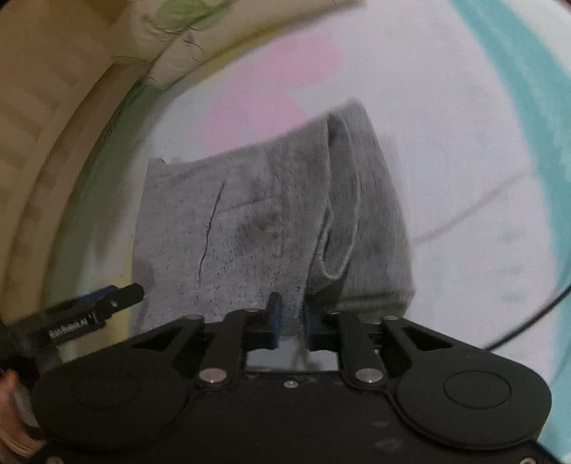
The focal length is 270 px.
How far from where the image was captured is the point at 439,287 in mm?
161

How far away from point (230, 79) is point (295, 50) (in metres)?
0.14

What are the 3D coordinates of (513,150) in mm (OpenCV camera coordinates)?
(180, -72, 153)

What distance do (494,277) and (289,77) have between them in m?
0.35

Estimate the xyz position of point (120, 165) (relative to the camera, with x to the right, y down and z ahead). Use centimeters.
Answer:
(-43.4, -18.5, 55.4)

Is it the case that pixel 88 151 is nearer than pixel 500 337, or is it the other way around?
pixel 500 337

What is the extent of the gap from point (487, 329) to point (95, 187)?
87.0 centimetres

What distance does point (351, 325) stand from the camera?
8.4 centimetres

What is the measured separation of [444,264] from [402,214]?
48 millimetres

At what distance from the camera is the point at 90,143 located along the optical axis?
2.265ft

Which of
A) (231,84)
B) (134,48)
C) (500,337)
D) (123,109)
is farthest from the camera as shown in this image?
(123,109)

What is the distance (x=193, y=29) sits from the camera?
17.77 inches

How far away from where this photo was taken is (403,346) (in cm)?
6.6

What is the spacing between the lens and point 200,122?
39.9 cm

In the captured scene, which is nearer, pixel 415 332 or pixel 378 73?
pixel 415 332

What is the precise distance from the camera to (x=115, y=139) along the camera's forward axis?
0.71 metres

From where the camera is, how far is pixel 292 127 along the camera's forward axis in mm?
280

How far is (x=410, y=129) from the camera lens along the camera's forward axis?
0.21 m

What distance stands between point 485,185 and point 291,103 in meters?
0.24

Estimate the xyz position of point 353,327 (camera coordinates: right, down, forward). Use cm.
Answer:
(2.0, 2.9, 8.1)

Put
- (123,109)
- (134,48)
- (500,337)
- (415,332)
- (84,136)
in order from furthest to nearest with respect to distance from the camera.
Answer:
1. (123,109)
2. (84,136)
3. (134,48)
4. (500,337)
5. (415,332)

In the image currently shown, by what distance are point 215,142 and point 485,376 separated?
37.5 centimetres

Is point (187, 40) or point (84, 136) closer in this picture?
point (187, 40)
